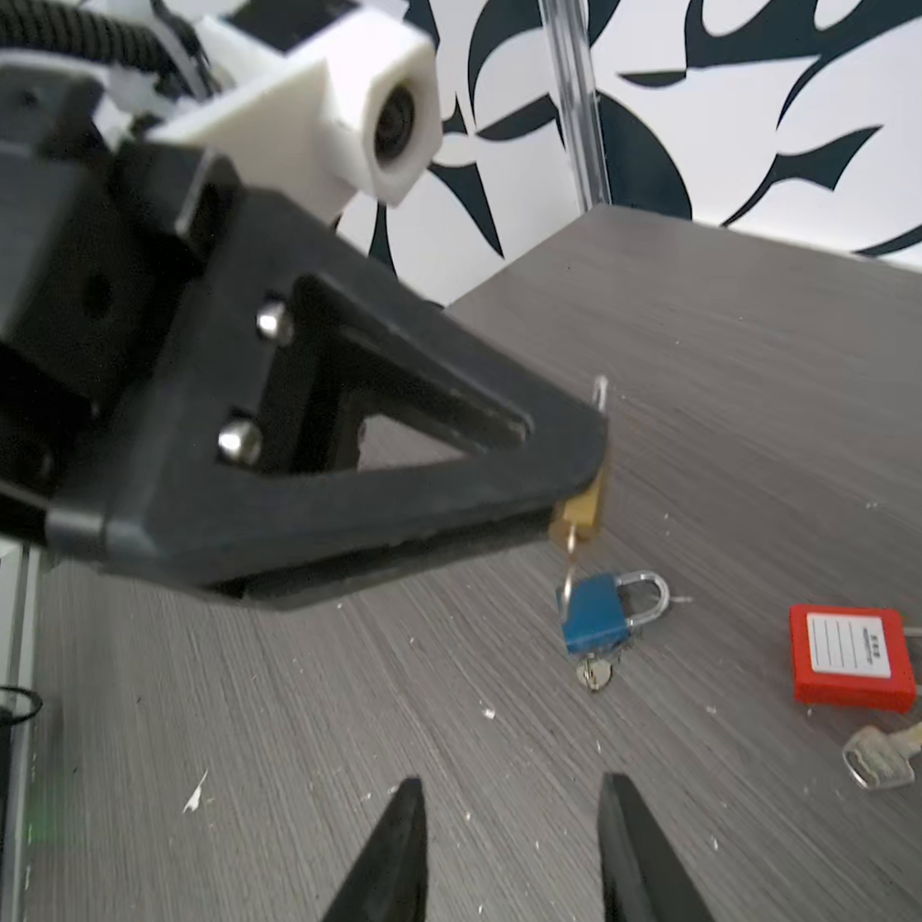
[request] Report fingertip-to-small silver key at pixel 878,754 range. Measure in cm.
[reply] Around 21.7 centimeters to the small silver key at pixel 878,754.
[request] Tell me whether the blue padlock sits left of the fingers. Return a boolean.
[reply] false
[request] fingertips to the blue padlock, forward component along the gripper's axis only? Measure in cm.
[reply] 17.4 centimeters from the fingertips.
